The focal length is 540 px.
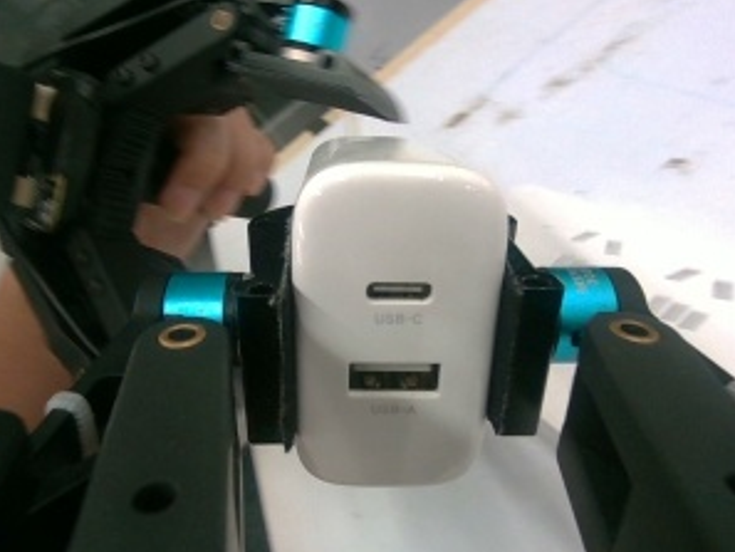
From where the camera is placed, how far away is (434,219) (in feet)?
0.283

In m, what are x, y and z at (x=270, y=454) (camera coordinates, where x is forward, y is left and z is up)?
(0.283, 0.052, -0.095)

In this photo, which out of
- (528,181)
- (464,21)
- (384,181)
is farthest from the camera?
(464,21)

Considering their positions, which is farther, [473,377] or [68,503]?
[473,377]

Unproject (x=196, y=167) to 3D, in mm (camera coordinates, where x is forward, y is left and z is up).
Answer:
(185, 60, 38)

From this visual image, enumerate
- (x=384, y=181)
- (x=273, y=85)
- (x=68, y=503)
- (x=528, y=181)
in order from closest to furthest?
(x=68, y=503) < (x=384, y=181) < (x=273, y=85) < (x=528, y=181)

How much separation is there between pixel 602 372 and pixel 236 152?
0.161 meters

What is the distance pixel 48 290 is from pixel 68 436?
0.103 m

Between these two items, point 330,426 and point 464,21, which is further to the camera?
point 464,21

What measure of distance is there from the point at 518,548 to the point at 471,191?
155 mm

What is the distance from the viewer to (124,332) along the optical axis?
3.26 inches

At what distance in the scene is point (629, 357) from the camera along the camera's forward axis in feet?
0.241

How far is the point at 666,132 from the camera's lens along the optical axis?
27.8 centimetres

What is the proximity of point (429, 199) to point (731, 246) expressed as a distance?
0.190 metres

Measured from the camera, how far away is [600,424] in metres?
0.075

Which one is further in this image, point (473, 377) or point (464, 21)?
point (464, 21)

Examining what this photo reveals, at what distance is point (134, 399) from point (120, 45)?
0.129 metres

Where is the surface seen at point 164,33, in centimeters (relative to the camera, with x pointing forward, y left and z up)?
(14.8, 5.8, 6.9)

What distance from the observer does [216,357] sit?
70mm

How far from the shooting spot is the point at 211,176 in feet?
0.628

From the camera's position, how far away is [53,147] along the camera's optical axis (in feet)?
0.501

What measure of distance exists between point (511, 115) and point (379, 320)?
12.11 inches

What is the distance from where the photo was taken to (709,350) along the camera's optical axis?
0.170 m
